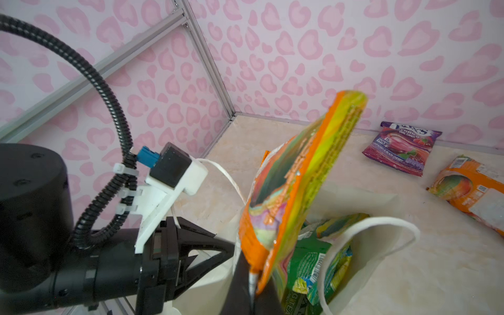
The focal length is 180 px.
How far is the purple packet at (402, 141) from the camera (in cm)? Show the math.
Real size ~ 12.5 cm
Opposite edges: (391, 167), (409, 125)
Size in pixels = sqrt((409 - 391)**2 + (167 - 125)**2) = 46 px
Distance = focal length * real size / size in pixels = 180 * 12.5 / 46 = 48.9 cm
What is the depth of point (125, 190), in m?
0.154
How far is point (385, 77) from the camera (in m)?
0.447
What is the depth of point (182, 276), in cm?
18.6
